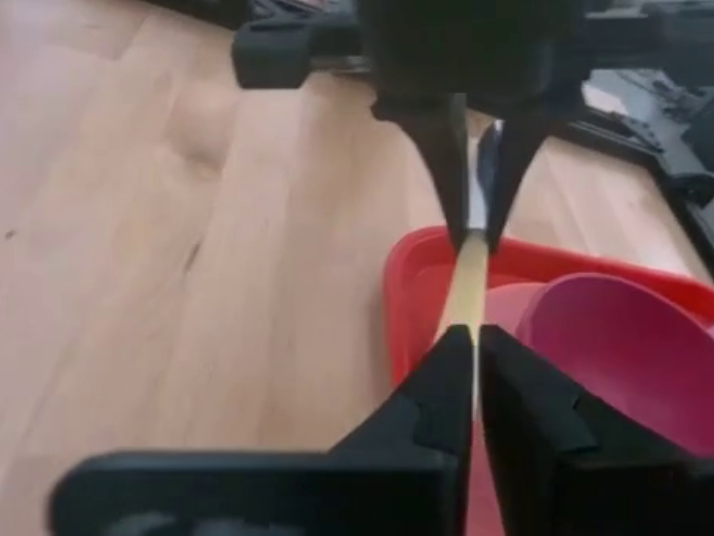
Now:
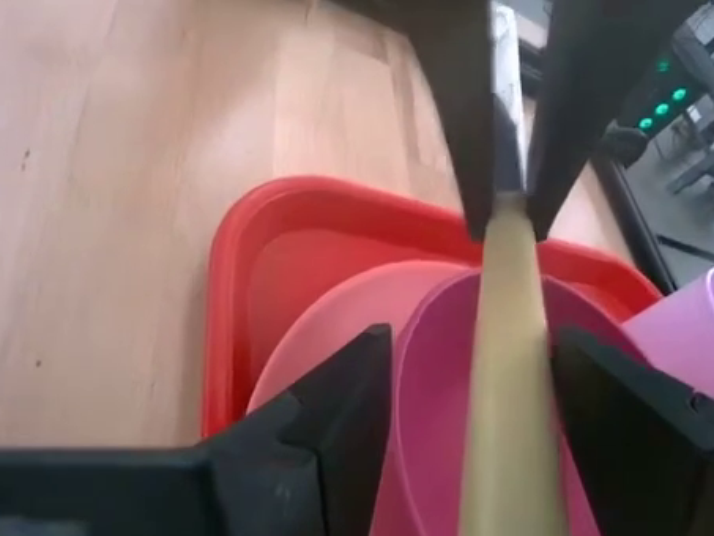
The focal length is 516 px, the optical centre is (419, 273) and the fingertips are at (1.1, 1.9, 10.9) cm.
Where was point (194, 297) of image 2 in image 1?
[374, 310]
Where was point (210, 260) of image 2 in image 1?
[382, 286]
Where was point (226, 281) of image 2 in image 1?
[394, 299]
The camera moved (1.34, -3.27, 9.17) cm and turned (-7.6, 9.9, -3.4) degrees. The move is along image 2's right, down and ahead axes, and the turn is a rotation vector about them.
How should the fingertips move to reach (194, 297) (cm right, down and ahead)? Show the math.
Match in image 1: (374, 310)
Lens distortion: small
With the camera's turn undone = (374, 310) rotated by (7.6, -9.9, 3.4) degrees = (282, 236)
Shift in x = 282 - 194 = 88 px
Pixels from centre = 282 - 419 = -137 px
Depth = (focal length * move right - pixels from centre * move ahead) / shift = (516 * 1.34 - (-137) * 9.17) / 88 = (691.44 - (-1256.29)) / 88 = 1947.73 / 88 = 22.1 cm
Right of the camera = (x - centre x) * depth / focal length = (194 - 419) * 22.1 / 516 = -9.6 cm
Down from the camera = (y - centre y) * depth / focal length = (297 - 273) * 22.1 / 516 = 1.0 cm
From the fingertips = (right, down, depth) - fingertips = (-9.6, 1.0, 22.1) - (1.1, 1.9, 10.9) = (-10.7, -0.9, 11.2) cm
Between the fingers? no
